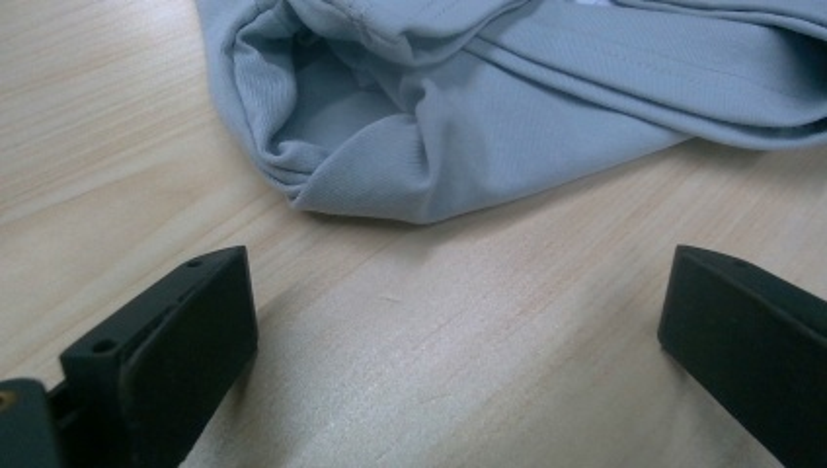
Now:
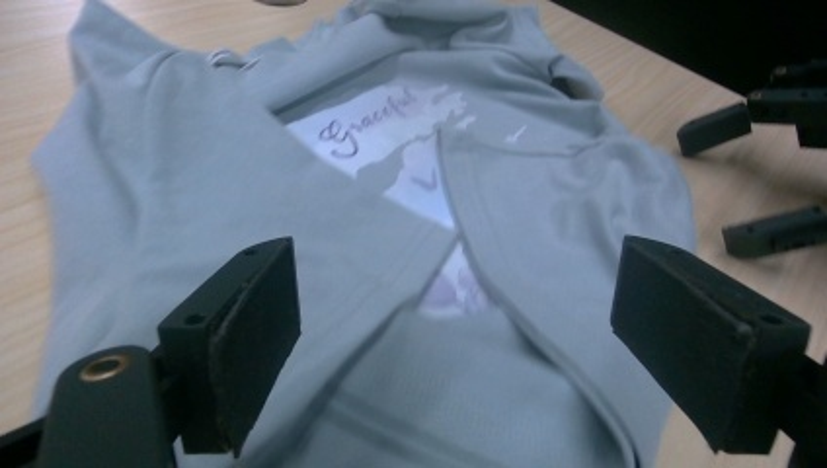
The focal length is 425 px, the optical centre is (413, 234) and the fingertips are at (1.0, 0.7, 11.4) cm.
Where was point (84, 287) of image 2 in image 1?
[230, 8]
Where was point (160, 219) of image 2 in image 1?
out of view
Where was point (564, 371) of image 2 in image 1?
[743, 13]
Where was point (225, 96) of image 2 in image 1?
out of view
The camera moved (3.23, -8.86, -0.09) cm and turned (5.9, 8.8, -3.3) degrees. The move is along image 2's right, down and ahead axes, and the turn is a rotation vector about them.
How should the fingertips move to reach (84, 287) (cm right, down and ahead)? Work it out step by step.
Same point in image 1: (230, 8)
Lens distortion: small
With the camera's turn undone = (230, 8) rotated by (-5.9, -8.8, 3.3) degrees = (172, 34)
Disparity in y = 34 − 287 = -253 px
Pixels from centre = 34 − 234 = -200 px
Depth = (focal length × move down − pixels from centre × move ahead) ÷ disparity = (425 × (-8.86) − (-200) × (-0.09)) ÷ (-253) = (-3765.5 − 18) ÷ (-253) = -3783.5 ÷ (-253) = 15.0 cm
Right of the camera ≈ -11.8 cm
Down from the camera ≈ 1.9 cm
Offset = (right, down, depth) − fingertips = (-11.8, 1.9, 15.0) − (1.0, 0.7, 11.4) = (-12.8, 1.2, 3.6) cm
Between the fingers? no
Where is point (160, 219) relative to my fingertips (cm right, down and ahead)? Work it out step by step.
Same point in image 1: out of view, so can't triangulate
Depth ≈ 17.1 cm
Right of the camera = (x − centre x) × depth ÷ focal length = (160 − 413) × 17.1 ÷ 425 = -10.2 cm
Down from the camera = (y − centre y) × depth ÷ focal length = (219 − 234) × 17.1 ÷ 425 = -0.6 cm
Offset = (right, down, depth) − fingertips = (-10.2, -0.6, 17.1) − (1.0, 0.7, 11.4) = (-11.2, -1.3, 5.7) cm
Between the fingers? no
